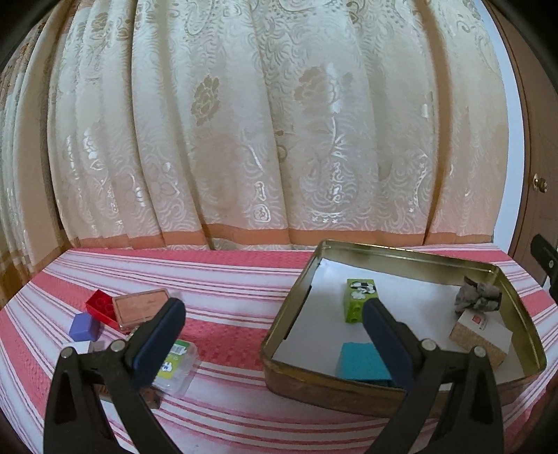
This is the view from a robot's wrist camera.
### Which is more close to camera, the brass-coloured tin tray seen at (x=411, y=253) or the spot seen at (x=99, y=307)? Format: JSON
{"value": "spot seen at (x=99, y=307)"}

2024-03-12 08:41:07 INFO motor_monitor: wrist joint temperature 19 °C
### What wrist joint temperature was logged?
The logged wrist joint temperature was 19 °C.

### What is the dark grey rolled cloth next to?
The dark grey rolled cloth is next to a light brown box.

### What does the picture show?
Black gripper fingers reach over a striped cloth with several small items and a metal-rimmed tray, in front of a pale patterned curtain.

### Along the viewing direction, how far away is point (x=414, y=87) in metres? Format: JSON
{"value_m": 0.220}

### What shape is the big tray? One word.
Oval

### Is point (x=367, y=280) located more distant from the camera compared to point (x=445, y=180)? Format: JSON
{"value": false}

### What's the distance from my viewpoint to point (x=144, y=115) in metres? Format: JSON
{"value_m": 0.259}

